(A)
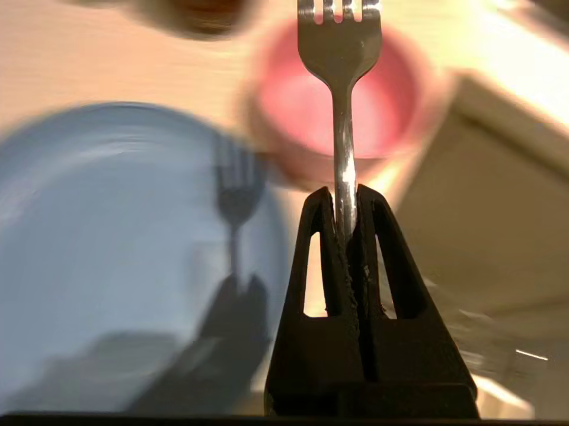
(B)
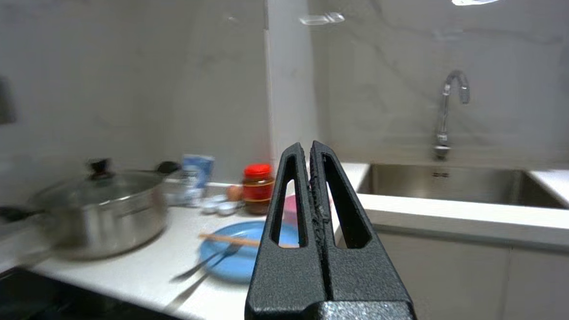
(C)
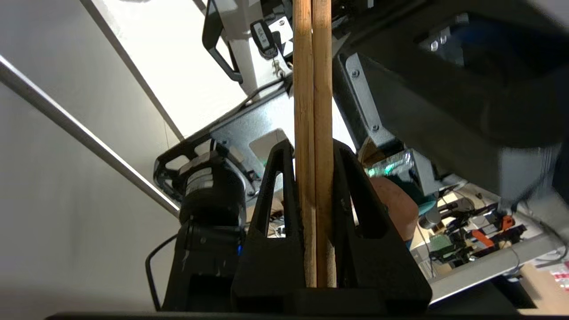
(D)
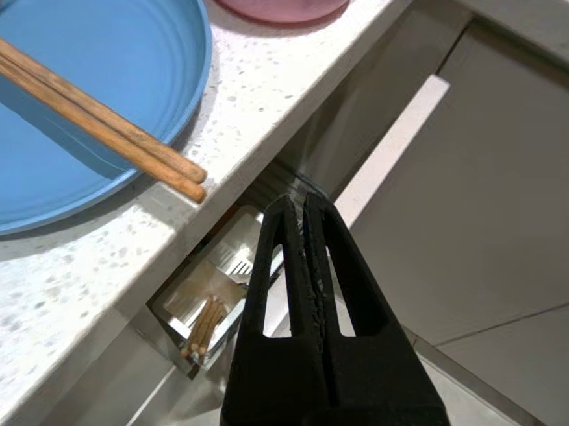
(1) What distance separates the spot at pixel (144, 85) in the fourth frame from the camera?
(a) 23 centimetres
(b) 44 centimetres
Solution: a
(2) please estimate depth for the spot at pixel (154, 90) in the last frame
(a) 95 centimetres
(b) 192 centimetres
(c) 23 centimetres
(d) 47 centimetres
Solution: c
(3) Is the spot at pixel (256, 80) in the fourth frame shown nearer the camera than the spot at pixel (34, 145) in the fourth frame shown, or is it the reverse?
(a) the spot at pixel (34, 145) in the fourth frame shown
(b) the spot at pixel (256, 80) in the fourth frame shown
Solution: a
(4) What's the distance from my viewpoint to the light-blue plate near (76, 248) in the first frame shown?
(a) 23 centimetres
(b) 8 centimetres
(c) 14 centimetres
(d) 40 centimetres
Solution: a
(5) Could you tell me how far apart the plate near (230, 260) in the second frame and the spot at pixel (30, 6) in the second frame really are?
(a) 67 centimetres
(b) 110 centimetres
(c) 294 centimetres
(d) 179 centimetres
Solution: a
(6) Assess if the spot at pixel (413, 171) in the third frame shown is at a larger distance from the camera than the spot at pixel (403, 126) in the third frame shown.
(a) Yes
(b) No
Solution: a
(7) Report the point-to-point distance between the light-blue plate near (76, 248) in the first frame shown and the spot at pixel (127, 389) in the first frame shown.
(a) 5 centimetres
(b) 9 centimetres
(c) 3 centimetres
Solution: b
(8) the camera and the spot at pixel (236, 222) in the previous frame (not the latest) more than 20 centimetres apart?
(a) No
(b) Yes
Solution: b
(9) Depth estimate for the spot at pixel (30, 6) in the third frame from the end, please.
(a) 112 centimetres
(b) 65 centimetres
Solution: b
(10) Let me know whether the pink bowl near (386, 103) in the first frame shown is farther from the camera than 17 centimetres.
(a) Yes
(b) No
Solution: a
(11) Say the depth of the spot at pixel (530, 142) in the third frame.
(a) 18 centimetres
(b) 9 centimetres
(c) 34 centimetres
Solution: a
